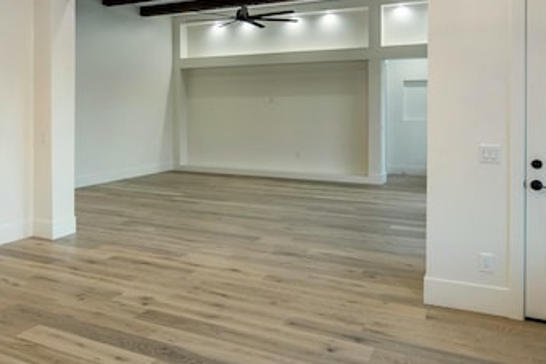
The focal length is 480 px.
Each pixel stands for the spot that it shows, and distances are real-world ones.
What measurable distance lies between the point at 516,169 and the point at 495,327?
1.07 m

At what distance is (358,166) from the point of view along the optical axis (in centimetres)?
973

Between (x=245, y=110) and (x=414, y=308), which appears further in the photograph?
(x=245, y=110)

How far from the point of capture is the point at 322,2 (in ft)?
30.5

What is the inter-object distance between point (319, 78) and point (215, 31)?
2672 millimetres

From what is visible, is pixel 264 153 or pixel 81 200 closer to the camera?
pixel 81 200

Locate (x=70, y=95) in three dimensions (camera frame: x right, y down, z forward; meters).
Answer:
(-2.36, -0.99, 5.25)

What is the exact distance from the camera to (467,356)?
315cm

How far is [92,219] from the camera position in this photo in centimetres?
621

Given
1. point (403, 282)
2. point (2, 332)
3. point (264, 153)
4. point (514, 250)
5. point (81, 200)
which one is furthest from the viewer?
point (264, 153)

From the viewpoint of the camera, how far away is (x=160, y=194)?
8172 millimetres

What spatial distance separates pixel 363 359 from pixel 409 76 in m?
8.60

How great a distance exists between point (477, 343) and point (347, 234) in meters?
2.59

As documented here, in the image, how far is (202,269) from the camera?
4497 millimetres

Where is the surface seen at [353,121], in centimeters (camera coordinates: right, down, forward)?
(155, -123, 967)

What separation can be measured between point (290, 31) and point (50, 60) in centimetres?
592

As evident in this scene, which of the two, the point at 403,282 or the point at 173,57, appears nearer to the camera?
the point at 403,282

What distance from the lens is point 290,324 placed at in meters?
3.47

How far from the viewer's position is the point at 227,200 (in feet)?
25.5

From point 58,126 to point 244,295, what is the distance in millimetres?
2924

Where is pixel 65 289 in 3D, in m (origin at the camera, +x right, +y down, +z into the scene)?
(-1.71, 0.87, 3.90)

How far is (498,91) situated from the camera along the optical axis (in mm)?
3563

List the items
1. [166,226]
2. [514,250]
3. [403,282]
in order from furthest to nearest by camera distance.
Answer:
1. [166,226]
2. [403,282]
3. [514,250]
